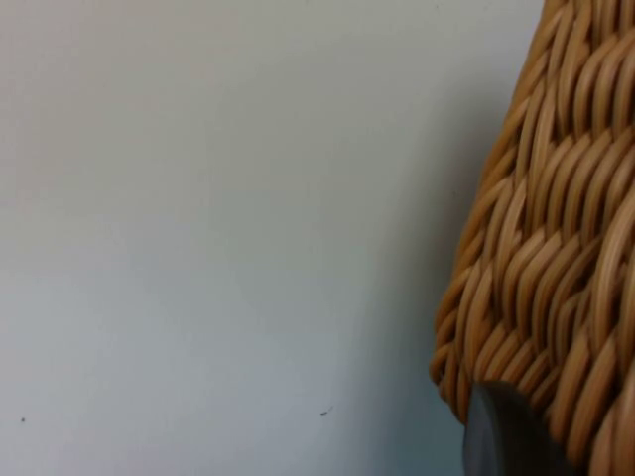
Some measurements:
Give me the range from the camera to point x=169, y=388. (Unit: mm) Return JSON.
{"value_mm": 190}

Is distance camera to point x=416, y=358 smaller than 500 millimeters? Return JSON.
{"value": true}

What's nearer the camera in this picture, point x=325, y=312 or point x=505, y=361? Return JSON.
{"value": "point x=505, y=361"}

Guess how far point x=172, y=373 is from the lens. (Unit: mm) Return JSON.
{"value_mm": 190}

